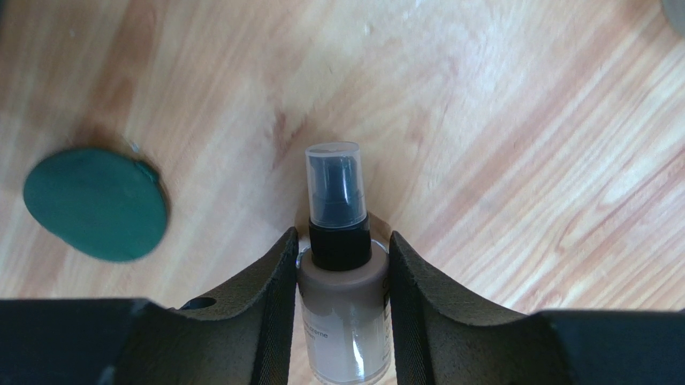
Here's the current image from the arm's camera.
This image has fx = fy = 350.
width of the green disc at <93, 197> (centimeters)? 5.8
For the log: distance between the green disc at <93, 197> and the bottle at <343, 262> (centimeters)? 10.7
